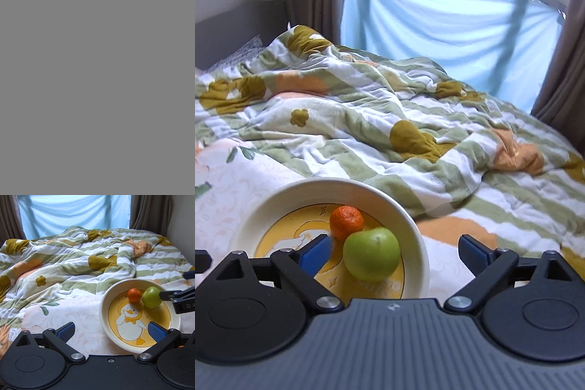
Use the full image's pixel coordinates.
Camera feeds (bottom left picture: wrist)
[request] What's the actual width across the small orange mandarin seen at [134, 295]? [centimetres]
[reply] 4 cm
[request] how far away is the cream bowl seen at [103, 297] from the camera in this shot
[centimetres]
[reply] 27 cm
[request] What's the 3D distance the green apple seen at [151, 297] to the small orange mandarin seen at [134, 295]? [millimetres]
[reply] 41 mm
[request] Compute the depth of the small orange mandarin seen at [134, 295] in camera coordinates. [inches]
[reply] 11 in
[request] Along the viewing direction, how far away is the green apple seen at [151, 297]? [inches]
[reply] 10 in
